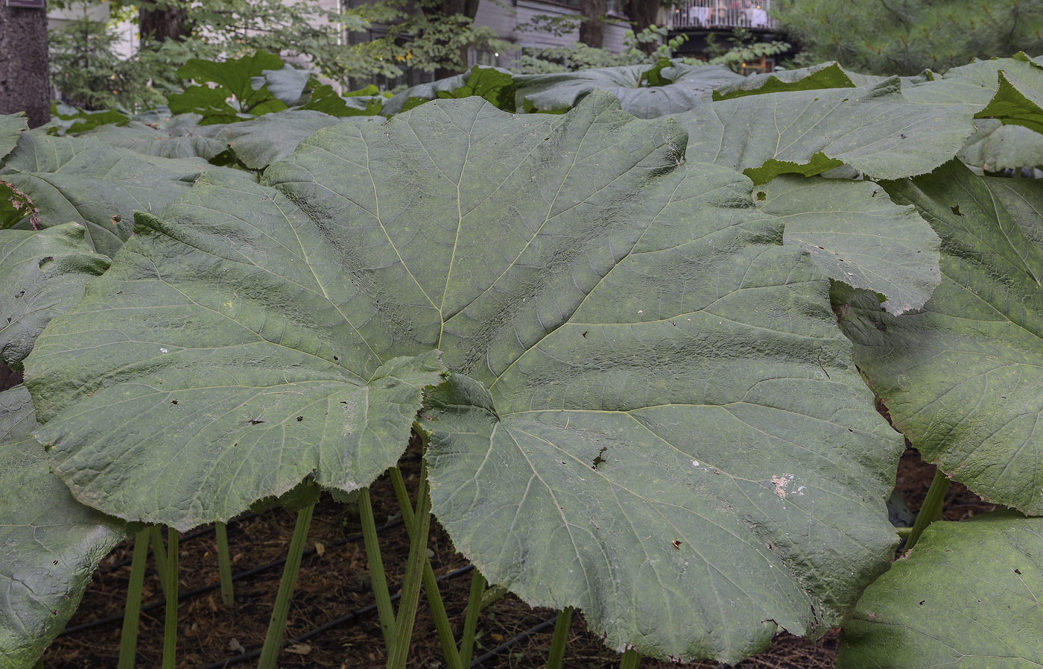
Input: Say the depth of the giant green leaf located at <223, 365>.
(A) 177.6 cm
(B) 99.8 cm
Output: B
